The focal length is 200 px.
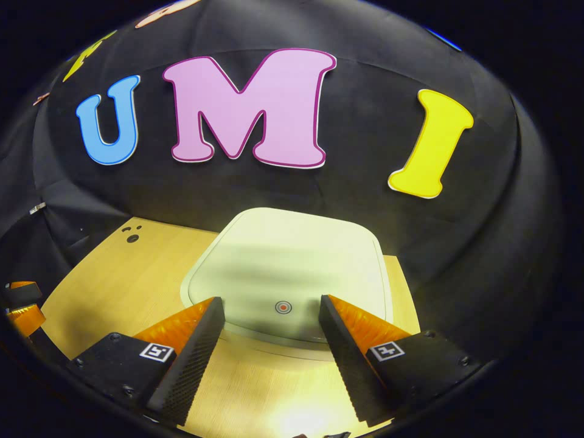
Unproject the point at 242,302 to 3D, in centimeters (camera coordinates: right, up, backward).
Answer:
(-4.1, -8.1, -14.8)

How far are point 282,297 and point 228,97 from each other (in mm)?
378

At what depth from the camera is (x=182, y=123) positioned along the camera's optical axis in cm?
32.3

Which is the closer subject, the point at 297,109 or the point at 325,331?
the point at 325,331

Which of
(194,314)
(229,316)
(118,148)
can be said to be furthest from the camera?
(118,148)

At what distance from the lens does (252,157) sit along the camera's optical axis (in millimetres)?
379

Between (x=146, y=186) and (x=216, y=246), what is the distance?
46.1cm

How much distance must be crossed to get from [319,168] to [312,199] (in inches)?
3.54

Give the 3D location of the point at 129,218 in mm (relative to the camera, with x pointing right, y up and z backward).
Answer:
(-705, 12, -640)

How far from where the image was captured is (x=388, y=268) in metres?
0.55

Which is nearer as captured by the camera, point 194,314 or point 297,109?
point 194,314

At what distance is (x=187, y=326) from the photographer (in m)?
0.09

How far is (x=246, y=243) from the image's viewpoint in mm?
221

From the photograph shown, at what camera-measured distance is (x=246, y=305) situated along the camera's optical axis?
14.6 centimetres

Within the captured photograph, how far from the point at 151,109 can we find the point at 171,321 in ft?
1.57

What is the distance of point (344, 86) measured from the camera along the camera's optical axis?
0.26 meters

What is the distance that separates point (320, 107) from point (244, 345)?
39.5cm

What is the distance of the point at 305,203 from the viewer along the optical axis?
1.495 ft

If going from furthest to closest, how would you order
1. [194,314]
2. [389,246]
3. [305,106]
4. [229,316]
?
[389,246] → [305,106] → [229,316] → [194,314]

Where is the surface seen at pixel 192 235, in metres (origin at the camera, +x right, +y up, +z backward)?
(-0.344, -0.065, -0.614)

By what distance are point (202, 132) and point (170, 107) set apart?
0.366 feet

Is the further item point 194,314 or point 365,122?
point 365,122

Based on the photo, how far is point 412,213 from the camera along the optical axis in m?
0.43
